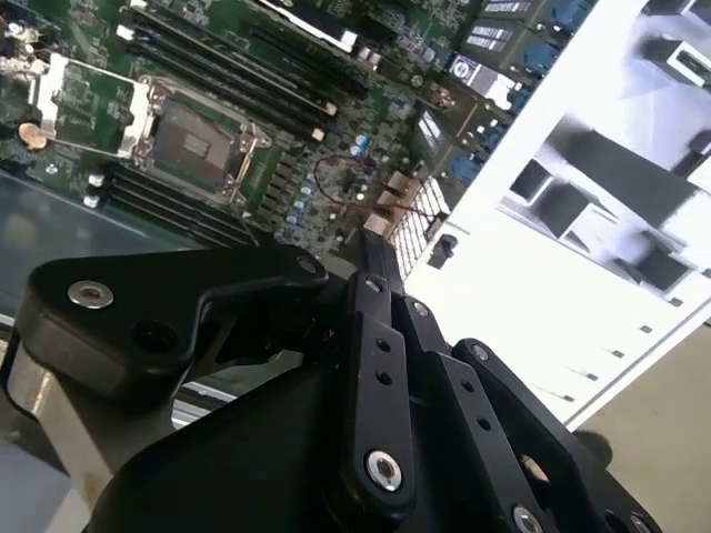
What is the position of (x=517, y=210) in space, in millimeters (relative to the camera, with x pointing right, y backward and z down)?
(145, -391, -49)

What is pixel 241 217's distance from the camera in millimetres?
374

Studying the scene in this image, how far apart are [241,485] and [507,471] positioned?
0.139 ft

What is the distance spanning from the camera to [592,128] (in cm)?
35.1

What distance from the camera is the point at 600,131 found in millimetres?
353

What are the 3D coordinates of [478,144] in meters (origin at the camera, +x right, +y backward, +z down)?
(0.065, -0.229, -0.063)

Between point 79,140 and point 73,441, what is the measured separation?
1.154 ft

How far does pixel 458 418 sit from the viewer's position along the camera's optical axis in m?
0.080

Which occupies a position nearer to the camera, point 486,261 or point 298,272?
point 298,272

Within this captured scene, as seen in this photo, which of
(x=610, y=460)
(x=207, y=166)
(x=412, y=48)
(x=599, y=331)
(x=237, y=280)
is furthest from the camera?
(x=610, y=460)

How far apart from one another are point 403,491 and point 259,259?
6.1cm

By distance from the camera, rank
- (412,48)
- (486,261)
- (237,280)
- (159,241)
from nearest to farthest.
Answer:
1. (237,280)
2. (412,48)
3. (159,241)
4. (486,261)

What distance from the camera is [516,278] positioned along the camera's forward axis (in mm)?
433

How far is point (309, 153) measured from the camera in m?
0.346

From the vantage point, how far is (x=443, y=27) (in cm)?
29.9

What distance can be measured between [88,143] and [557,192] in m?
0.389

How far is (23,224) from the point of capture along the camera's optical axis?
1.046 ft

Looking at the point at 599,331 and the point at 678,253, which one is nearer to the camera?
the point at 678,253

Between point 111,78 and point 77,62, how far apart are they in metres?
0.024

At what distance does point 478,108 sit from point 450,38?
0.361ft

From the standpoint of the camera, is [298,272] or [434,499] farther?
[298,272]

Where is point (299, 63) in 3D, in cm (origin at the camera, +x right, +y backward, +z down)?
(-3.9, -31.2, -14.4)

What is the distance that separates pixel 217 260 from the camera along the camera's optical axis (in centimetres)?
9.5
